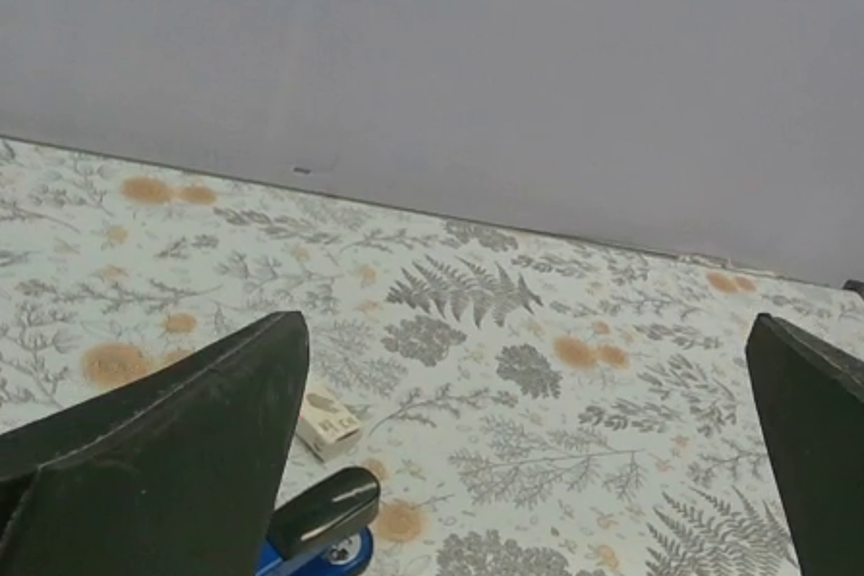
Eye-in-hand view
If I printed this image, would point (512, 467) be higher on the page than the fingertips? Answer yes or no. No
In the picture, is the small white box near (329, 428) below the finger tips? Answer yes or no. Yes
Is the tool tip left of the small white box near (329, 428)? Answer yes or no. No
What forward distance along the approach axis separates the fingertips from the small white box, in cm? 13.3 centimetres
